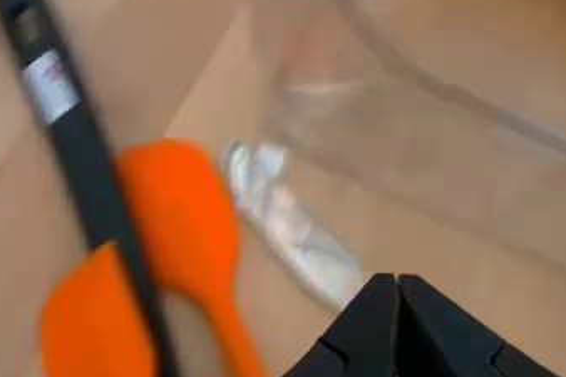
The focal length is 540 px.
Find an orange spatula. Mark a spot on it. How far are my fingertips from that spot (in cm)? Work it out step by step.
Where the fingertips would meet: at (391, 297), depth ≈ 11.0 cm
Orange spatula: at (181, 206), depth ≈ 20.7 cm
Ahead = object depth - fingertip depth = 20.7 - 11.0 = 9.7 cm
Right of the fingertips ≈ -7.1 cm
Down from the fingertips ≈ -1.8 cm
Straight-line distance = √(ahead² + right² + down²) = √(9.7² + (-7.1)² + (-1.8)²) = 12.2 cm
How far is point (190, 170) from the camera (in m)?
0.214
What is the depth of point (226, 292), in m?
0.198
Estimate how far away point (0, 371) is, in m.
0.178
